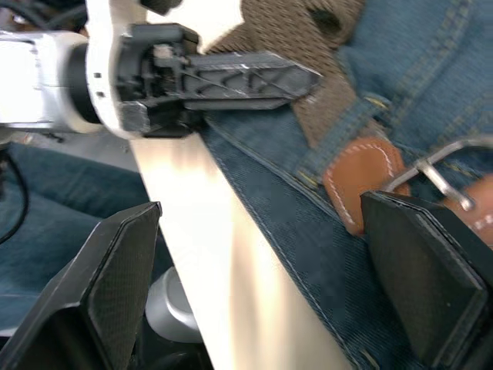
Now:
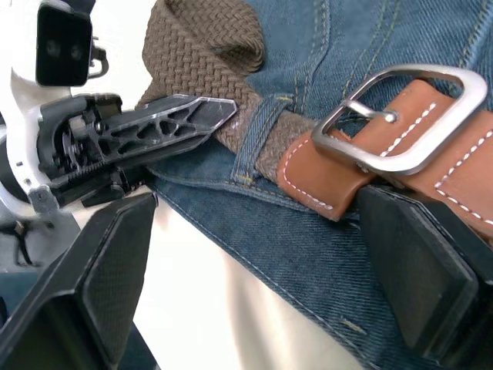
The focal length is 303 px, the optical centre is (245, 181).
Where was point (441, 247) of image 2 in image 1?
on the gripper
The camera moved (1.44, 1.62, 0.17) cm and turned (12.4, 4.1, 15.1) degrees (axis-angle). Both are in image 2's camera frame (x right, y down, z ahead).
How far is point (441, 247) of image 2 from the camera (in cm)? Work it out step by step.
In image 1: it moves with the camera, so can't triangulate
Depth ≈ 6.2 cm
